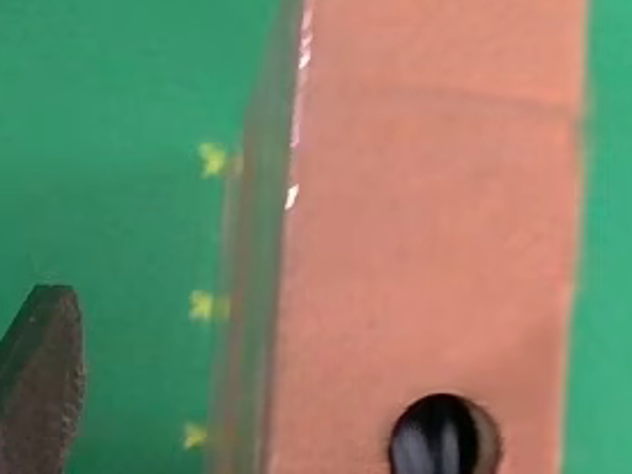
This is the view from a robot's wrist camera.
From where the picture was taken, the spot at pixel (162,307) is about 38.0 cm away.
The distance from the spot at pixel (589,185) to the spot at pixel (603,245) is 2.4 cm.
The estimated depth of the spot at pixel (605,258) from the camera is 39.0 cm.
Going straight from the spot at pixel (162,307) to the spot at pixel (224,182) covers 5.3 cm.
